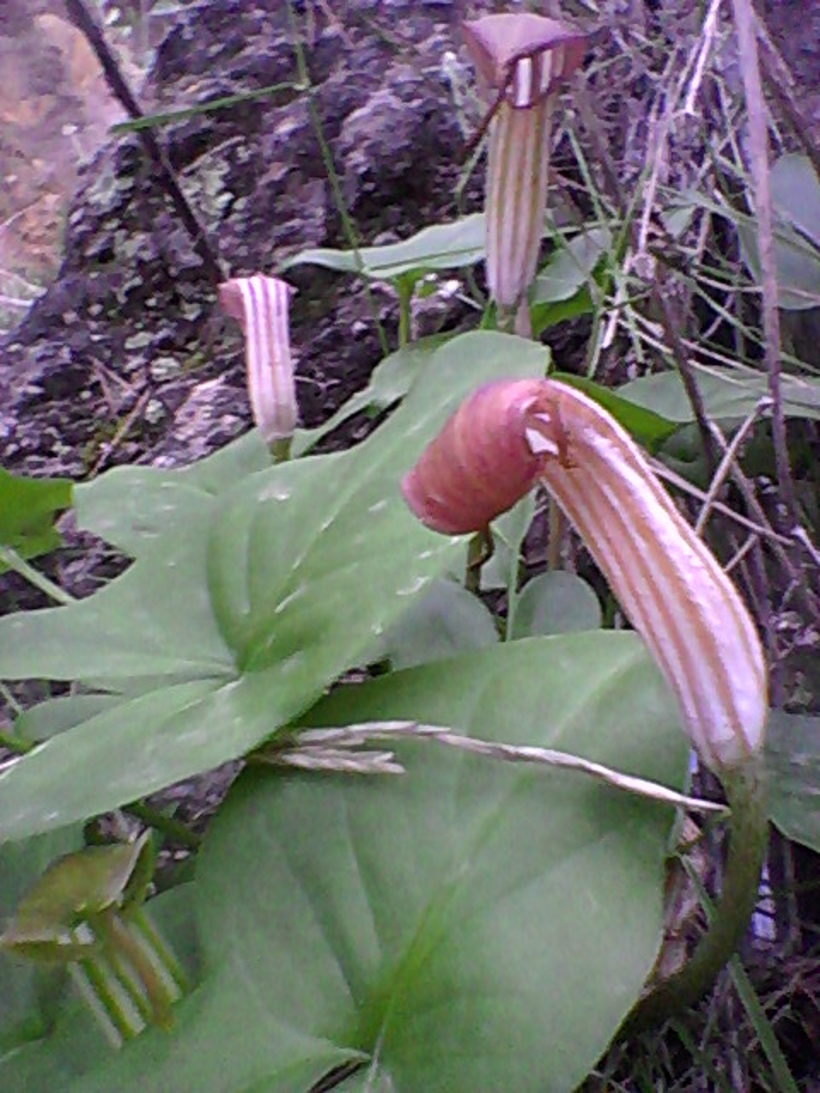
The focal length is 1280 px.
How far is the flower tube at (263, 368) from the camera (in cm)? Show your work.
Edges: (235, 278), (286, 459)
Real span ~ 3.3 cm
Apparent span = sqrt((286 - 235)**2 + (459 - 278)**2) = 188 px
Depth = focal length * real span / apparent span = 1280 * 3.3 / 188 = 22.5 cm
